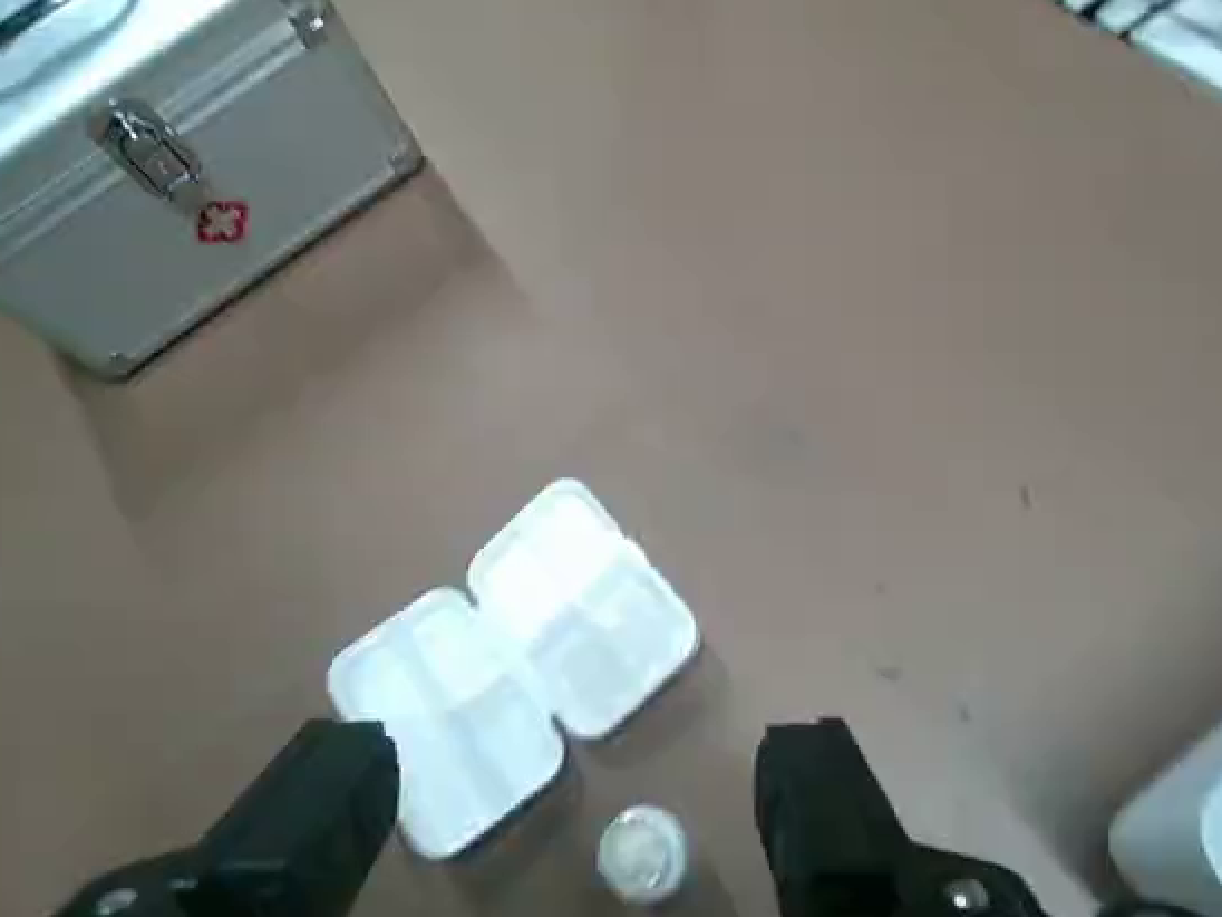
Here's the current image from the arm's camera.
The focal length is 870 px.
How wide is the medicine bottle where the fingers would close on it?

approx. 34 millimetres

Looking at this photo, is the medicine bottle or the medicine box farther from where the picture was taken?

the medicine box

